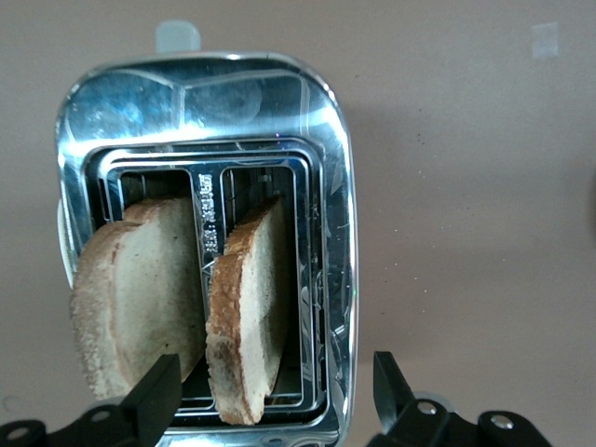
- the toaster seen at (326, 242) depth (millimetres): 185
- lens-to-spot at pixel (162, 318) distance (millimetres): 186
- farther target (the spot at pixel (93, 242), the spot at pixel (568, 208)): spot at pixel (568, 208)
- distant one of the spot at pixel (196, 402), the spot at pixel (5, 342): spot at pixel (5, 342)
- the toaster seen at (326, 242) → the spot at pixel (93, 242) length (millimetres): 108
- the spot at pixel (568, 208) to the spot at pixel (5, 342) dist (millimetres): 627
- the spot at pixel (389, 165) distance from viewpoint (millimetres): 359
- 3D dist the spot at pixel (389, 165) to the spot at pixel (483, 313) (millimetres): 197
